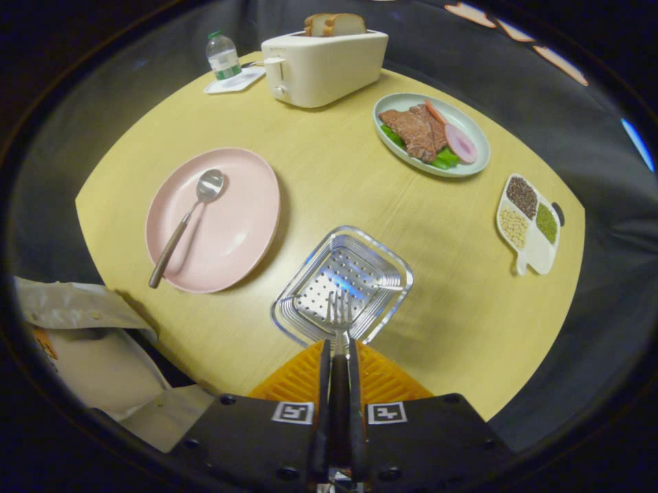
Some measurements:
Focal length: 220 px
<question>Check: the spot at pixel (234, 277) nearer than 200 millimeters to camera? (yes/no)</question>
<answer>no</answer>
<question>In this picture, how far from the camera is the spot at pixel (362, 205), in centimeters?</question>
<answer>29.4</answer>
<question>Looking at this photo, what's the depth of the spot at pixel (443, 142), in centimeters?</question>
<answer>26.9</answer>
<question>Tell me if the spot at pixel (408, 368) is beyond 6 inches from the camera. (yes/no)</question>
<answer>yes</answer>
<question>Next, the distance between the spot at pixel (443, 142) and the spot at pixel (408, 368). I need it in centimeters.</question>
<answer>37.9</answer>
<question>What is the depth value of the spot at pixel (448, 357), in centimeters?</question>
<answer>25.1</answer>
